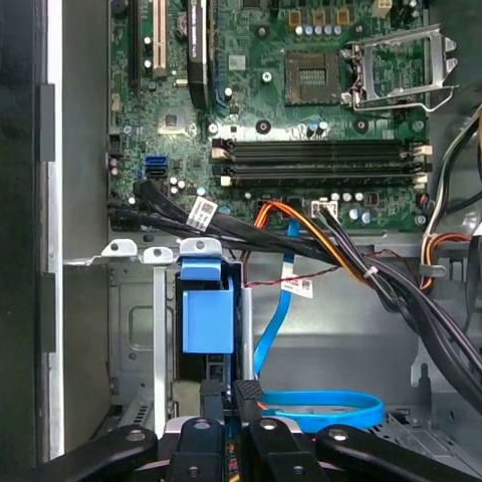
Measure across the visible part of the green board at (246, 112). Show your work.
Physical size ≈ 24.0 cm
Opposite edges: (111, 111), (424, 115)
Apparent size = √((424 − 111)² + (115 − 111)²) = 313 px
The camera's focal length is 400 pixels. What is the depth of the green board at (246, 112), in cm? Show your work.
Depth = focal length × physical size ÷ apparent size = 400 × 24.0 ÷ 313 = 30.7 cm
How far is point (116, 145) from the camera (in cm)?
30.3
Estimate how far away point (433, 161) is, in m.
0.31
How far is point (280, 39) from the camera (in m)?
0.31
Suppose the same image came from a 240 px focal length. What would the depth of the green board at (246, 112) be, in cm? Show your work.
Depth = focal length × physical size ÷ apparent size = 240 × 24.0 ÷ 313 = 18.4 cm
